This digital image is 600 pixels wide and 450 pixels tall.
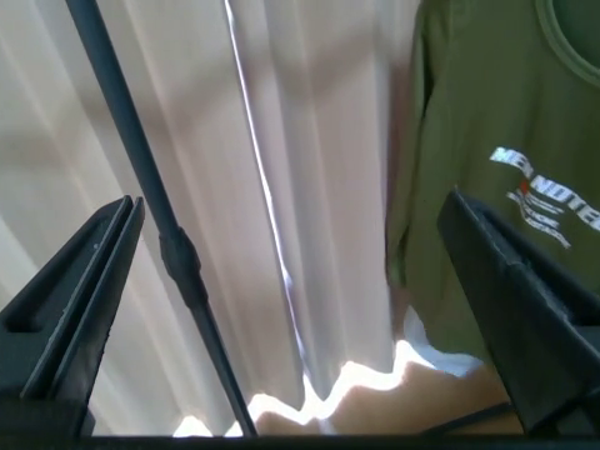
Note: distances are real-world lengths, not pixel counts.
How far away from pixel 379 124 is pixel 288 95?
0.156 metres

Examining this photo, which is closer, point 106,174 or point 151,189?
point 151,189

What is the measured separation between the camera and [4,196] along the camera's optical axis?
1.722 feet

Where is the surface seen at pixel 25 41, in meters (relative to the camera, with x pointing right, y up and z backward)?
(-0.310, 0.208, -0.427)

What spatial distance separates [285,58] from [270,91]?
0.048 meters

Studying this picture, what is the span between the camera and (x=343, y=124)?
61.3cm

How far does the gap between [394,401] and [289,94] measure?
2.862 ft

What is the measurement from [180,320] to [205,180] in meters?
0.302

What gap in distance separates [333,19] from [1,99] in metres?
0.419

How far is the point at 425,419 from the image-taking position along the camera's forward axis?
1.062 meters

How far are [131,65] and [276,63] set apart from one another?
18.3cm

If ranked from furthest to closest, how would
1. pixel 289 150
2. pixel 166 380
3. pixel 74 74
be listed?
pixel 166 380, pixel 289 150, pixel 74 74

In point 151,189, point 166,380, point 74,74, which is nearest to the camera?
point 151,189

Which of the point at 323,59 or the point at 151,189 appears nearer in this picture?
the point at 151,189

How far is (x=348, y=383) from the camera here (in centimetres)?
105.0

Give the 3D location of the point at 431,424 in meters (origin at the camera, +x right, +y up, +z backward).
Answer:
(0.330, -0.503, -1.052)

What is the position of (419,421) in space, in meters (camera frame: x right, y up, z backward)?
(0.301, -0.501, -1.058)

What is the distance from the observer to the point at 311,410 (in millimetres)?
1070

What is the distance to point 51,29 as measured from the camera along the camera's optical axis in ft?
1.410

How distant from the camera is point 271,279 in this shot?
0.761 m

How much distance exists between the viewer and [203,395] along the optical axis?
92.0 centimetres

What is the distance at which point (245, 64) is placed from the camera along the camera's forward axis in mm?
518

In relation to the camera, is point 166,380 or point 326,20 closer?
point 326,20
